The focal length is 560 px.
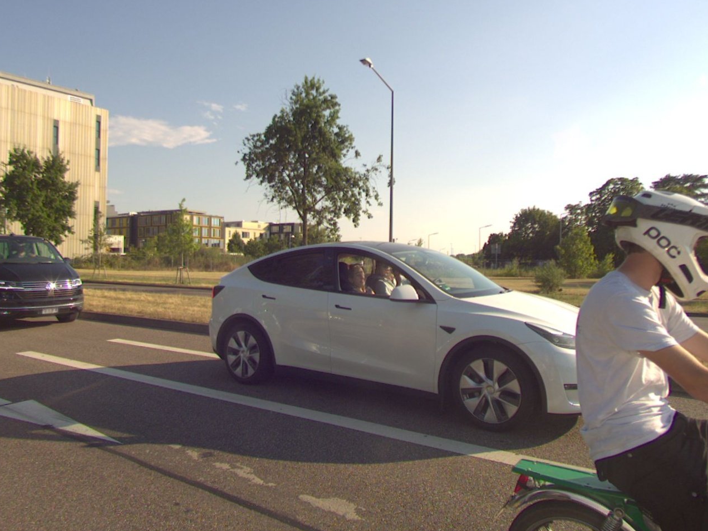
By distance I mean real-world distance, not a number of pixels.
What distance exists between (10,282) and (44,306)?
0.81 m

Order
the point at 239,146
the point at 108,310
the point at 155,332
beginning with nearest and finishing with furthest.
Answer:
the point at 155,332 < the point at 108,310 < the point at 239,146

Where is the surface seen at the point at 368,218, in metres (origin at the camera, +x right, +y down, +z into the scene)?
(0.72, -2.37, 28.88)

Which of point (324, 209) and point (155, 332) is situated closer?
point (155, 332)

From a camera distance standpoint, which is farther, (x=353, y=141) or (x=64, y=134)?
(x=64, y=134)

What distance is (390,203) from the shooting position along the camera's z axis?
85.4 feet

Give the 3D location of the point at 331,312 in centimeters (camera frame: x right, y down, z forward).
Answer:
(-23, 46, 560)

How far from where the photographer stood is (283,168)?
2937 cm

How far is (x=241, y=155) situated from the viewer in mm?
28006

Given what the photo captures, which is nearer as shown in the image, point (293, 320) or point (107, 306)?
point (293, 320)

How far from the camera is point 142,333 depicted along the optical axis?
1051cm

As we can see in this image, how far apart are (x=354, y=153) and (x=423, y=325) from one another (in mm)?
25088

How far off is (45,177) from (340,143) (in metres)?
32.4

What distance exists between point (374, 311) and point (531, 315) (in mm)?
1427

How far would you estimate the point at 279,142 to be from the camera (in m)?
27.0

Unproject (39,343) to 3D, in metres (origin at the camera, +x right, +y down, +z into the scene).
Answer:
(-5.37, 1.29, 9.24)

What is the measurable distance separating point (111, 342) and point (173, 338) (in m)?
1.07

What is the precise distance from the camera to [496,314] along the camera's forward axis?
4743 mm

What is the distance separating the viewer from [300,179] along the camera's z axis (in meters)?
29.9

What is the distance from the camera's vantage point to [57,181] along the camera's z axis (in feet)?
149

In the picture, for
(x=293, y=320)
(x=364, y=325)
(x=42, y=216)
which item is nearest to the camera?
(x=364, y=325)

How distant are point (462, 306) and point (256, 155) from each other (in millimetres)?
26098

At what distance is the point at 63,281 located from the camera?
11411 millimetres
